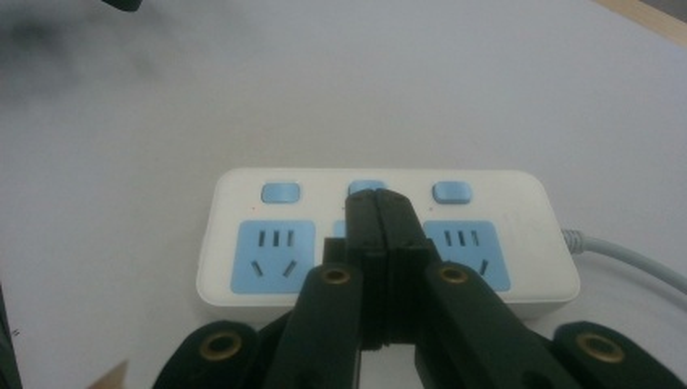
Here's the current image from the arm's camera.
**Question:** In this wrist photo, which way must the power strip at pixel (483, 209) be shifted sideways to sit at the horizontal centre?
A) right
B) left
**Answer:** B

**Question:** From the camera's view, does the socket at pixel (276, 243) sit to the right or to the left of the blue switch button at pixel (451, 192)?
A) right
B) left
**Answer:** B

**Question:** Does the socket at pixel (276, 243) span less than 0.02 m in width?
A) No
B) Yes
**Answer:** A

